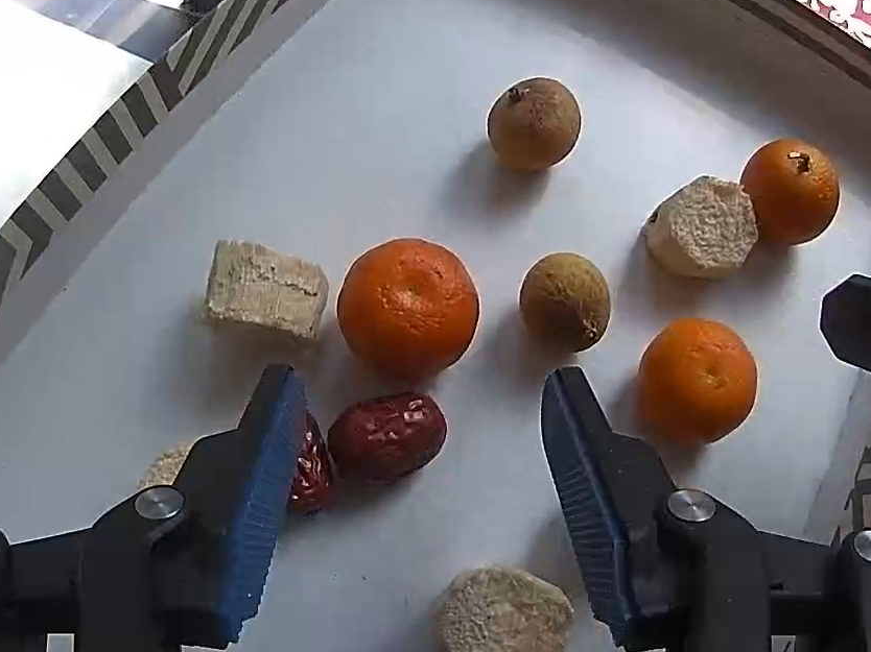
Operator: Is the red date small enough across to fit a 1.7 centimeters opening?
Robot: No.
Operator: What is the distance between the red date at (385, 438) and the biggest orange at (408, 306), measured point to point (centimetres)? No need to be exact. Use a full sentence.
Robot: The segment joining the red date and the biggest orange has a length of 3 centimeters.
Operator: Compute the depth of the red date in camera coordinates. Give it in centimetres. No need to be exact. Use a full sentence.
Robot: The distance from the camera to the red date is 14 centimeters.
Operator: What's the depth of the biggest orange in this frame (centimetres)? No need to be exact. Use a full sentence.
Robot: The estimated depth of the biggest orange from the camera is 14 centimeters.
